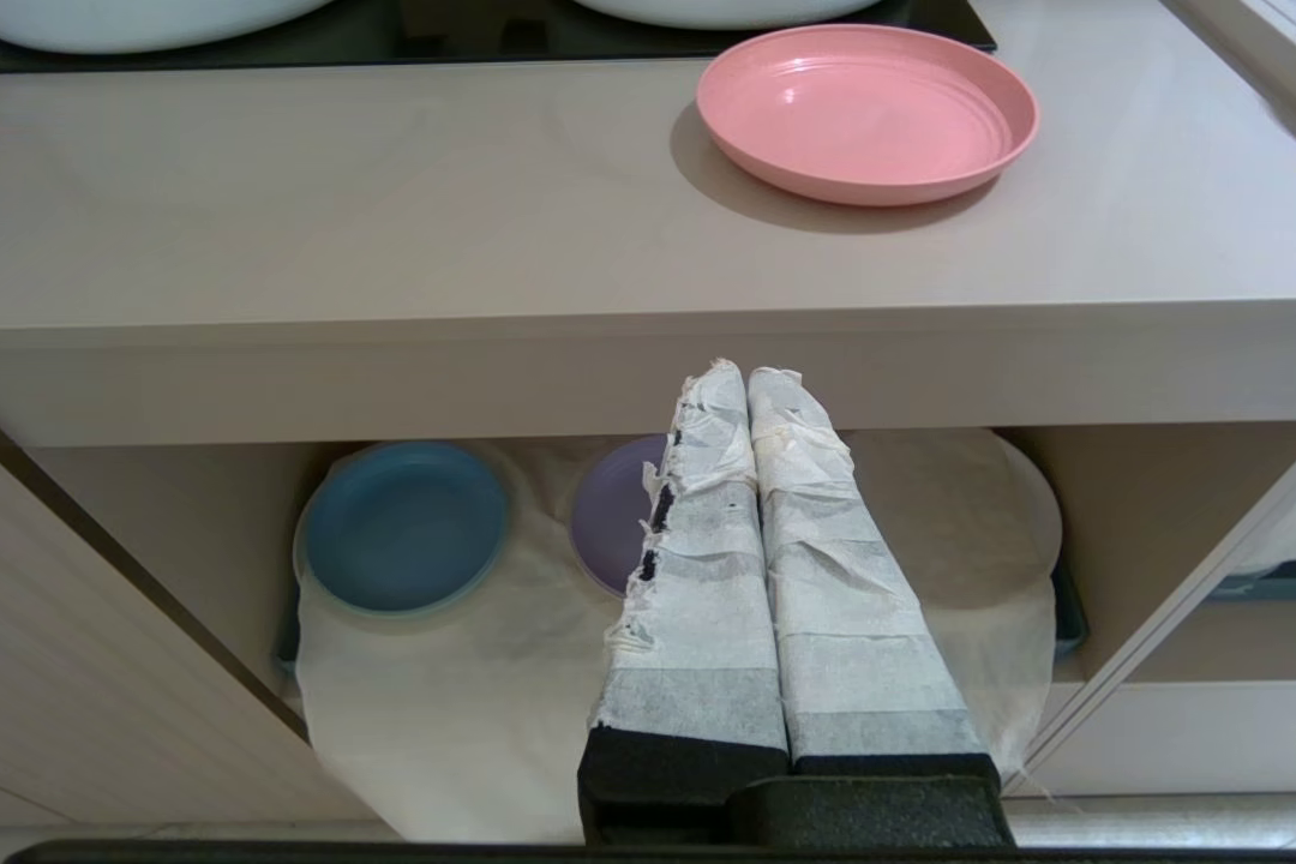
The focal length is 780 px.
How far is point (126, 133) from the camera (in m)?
0.484
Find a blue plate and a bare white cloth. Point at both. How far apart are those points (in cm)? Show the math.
Blue plate: pixel (406, 523), depth ≈ 76.8 cm
Bare white cloth: pixel (453, 709), depth ≈ 71.3 cm
Gap across the image ≈ 17.6 cm
Depth gap = 76.8 - 71.3 = 5.5 cm
Straight-line distance = sqrt(gap across the image^2 + depth gap^2) = sqrt(17.6^2 + 5.5^2) = 18.4 cm
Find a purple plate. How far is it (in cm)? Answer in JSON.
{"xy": [613, 509], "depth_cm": 77.5}
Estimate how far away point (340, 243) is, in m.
0.408
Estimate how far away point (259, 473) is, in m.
0.690
